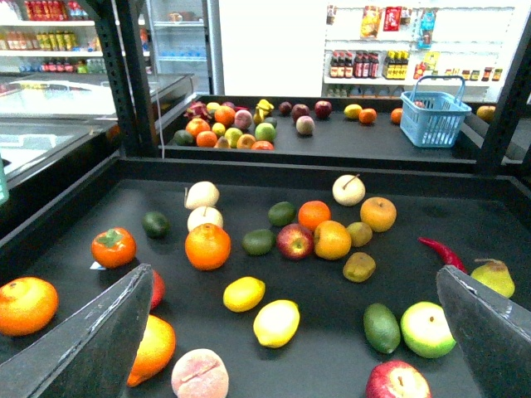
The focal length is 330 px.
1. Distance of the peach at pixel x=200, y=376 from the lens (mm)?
442 mm
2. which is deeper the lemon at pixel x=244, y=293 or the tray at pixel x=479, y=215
The tray
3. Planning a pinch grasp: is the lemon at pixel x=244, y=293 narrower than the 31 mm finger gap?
No
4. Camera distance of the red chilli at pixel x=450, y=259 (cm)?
70.5 cm
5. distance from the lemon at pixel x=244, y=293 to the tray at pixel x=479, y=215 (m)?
0.700 m
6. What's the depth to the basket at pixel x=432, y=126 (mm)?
1340 mm
